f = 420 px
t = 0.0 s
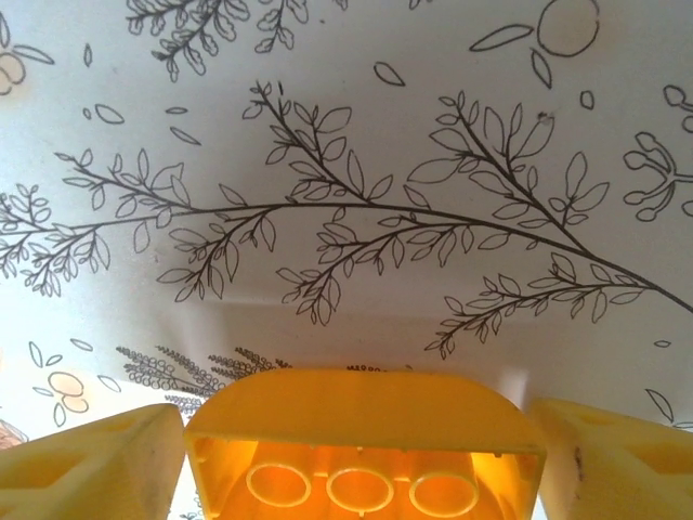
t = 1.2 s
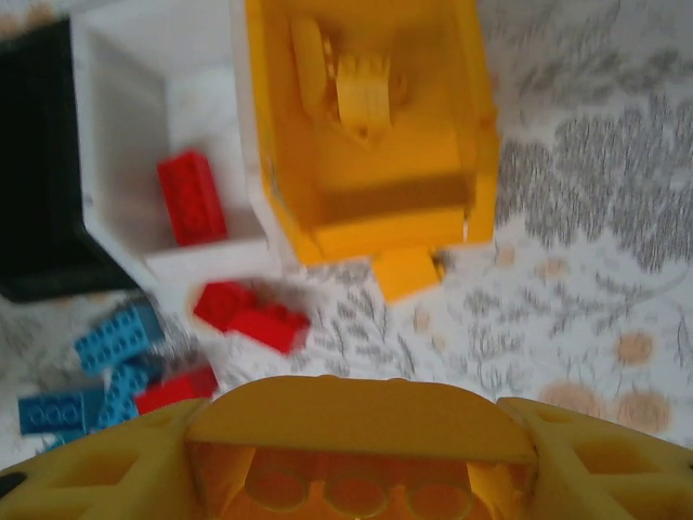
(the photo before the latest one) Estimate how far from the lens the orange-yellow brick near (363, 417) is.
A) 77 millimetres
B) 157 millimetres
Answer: A)
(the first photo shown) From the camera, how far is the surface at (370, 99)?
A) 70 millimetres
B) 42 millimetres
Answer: A)
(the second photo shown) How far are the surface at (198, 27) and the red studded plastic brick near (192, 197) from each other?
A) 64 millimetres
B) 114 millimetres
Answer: B)
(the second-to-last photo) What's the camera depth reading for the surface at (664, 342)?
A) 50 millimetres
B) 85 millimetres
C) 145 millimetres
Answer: B)
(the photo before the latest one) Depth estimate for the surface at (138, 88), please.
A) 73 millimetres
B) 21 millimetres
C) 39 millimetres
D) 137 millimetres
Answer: A)
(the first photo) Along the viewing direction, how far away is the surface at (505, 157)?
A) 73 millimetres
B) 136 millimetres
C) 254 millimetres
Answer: A)
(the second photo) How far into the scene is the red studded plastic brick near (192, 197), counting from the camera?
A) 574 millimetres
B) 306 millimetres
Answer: B)
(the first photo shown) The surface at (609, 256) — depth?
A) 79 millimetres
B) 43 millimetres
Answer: A)
